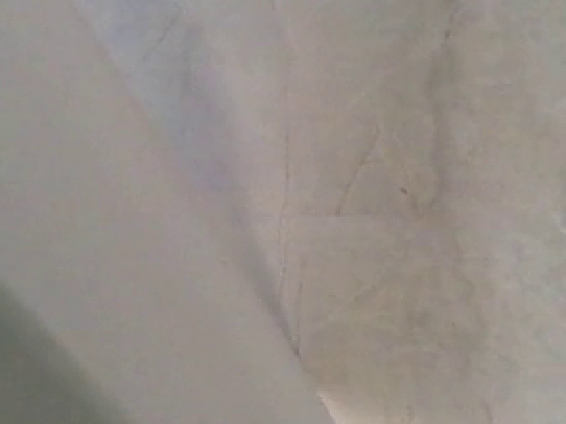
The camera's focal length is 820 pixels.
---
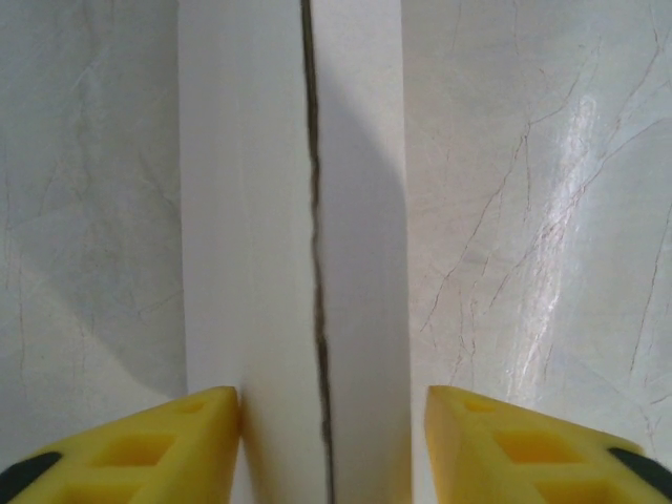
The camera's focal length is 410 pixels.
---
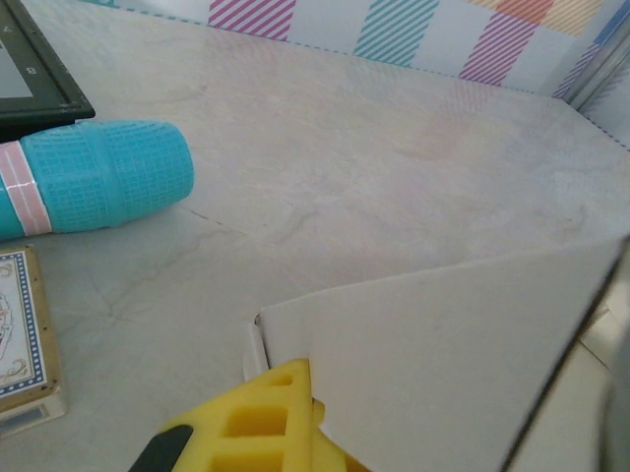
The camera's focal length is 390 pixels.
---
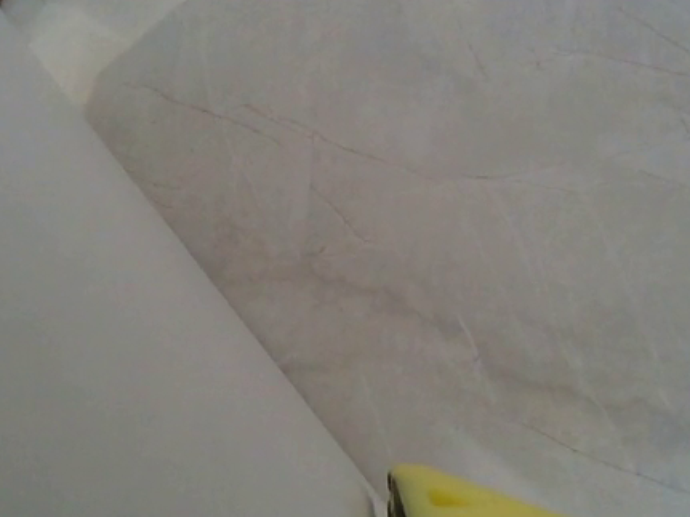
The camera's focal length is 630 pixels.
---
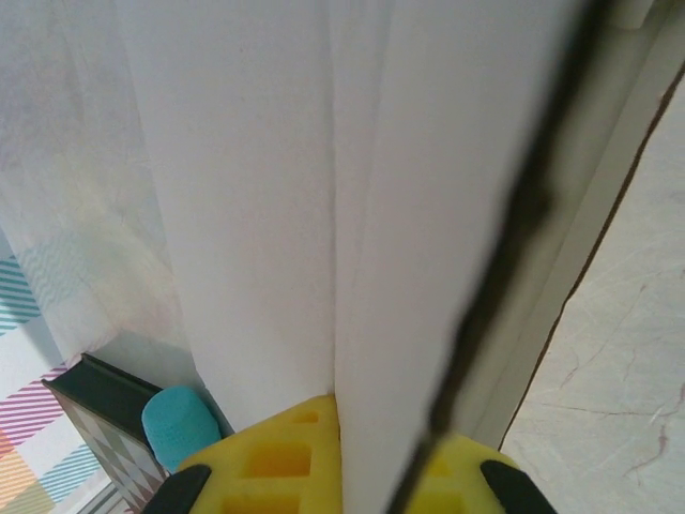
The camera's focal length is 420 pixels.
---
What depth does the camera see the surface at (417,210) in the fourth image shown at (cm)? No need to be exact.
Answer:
19 centimeters
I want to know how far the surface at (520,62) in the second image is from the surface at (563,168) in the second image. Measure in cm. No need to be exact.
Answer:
5 centimeters
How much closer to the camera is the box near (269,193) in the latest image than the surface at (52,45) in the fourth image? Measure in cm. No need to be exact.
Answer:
8 centimeters
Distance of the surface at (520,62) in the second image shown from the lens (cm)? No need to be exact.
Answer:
18 centimeters
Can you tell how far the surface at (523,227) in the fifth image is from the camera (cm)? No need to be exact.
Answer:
12 centimeters
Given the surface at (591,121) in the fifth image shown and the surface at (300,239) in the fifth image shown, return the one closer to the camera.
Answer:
the surface at (591,121) in the fifth image shown
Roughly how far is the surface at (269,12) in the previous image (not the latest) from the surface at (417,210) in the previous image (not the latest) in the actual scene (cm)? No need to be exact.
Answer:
9 centimeters
